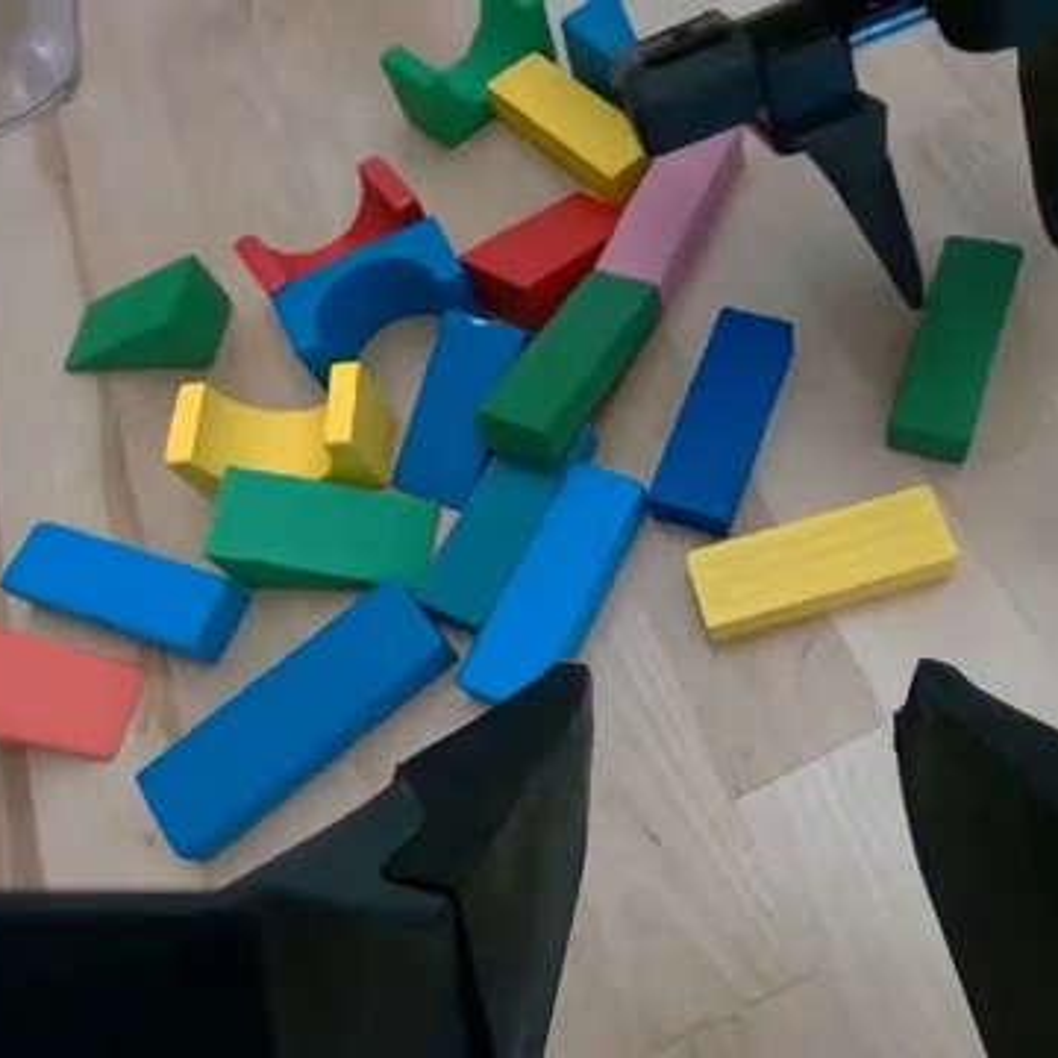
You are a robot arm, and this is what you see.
Operator: If the picture were flipped upside down, would the green block at pixel (971, 289) be below the blue block at pixel (227, 774)? Return JSON.
Robot: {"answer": "yes"}
Operator: Which direction, as seen by the camera, would carry the blue block at pixel (227, 774) toward the green block at pixel (971, 289) rather than away from it: left or right? Return JSON.
Robot: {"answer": "right"}
Operator: In a photo editor, should I drag the blue block at pixel (227, 774) right or left to bring it horizontally closer to the yellow block at pixel (874, 548)? Return JSON.
Robot: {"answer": "right"}
